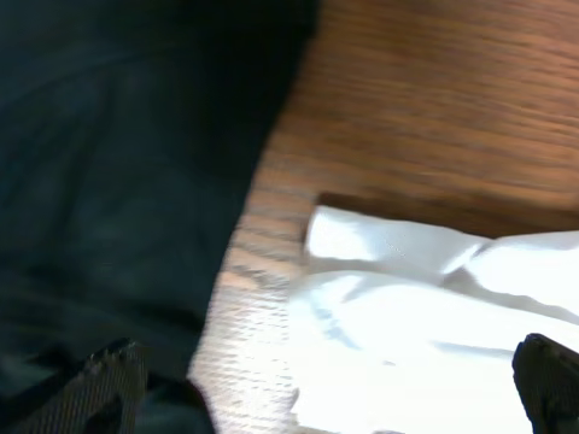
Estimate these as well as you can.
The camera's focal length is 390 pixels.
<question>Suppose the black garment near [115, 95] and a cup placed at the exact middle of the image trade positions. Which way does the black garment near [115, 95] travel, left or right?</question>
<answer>Right.</answer>
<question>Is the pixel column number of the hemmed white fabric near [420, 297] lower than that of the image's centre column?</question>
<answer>No.</answer>
